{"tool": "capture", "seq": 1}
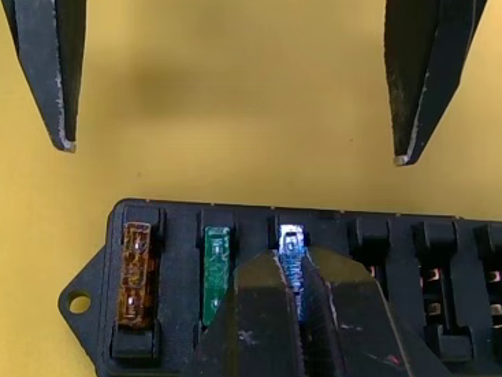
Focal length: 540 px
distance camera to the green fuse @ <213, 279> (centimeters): 11
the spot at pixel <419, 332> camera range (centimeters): 11
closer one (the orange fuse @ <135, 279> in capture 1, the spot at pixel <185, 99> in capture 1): orange fuse @ <135, 279> in capture 1
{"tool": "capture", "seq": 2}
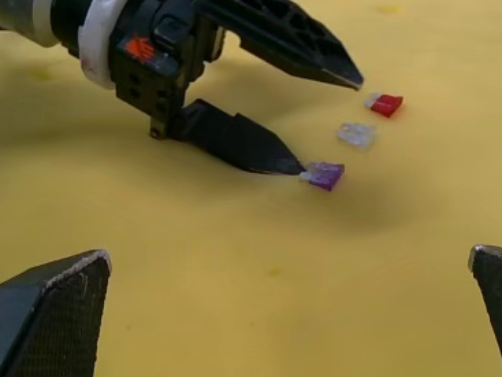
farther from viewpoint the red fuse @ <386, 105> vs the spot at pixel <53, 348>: red fuse @ <386, 105>
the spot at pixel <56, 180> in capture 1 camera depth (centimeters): 13
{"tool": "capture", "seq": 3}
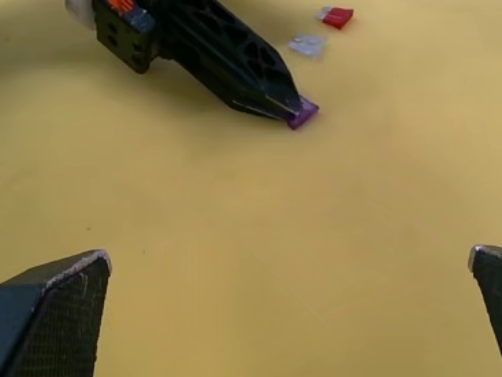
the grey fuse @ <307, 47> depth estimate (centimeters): 30
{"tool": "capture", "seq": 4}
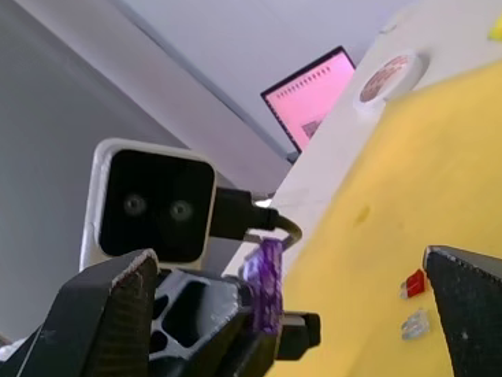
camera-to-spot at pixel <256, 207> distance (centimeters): 24
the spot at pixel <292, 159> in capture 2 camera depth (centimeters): 28
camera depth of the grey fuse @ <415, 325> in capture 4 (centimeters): 33
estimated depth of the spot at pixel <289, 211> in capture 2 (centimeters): 25
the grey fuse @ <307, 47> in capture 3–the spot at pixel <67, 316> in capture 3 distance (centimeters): 25
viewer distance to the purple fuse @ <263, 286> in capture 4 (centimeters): 16
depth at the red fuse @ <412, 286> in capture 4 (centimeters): 36
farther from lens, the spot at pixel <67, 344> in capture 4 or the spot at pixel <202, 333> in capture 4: spot at pixel <202, 333> in capture 4
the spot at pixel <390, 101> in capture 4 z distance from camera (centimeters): 63
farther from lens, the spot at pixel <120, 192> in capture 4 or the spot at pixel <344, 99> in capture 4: spot at pixel <344, 99> in capture 4
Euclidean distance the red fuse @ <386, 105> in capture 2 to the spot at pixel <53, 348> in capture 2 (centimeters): 28
